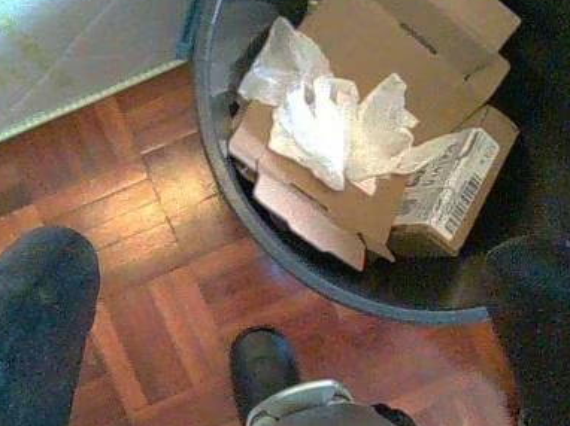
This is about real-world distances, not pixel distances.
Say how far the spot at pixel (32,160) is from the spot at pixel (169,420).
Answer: 30.7 cm
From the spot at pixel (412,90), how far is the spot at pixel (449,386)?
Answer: 32.7 cm
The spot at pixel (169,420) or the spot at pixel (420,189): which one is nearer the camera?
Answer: The spot at pixel (420,189)
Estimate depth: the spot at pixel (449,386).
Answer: 64.0 cm
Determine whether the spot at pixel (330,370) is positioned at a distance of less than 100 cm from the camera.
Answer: Yes
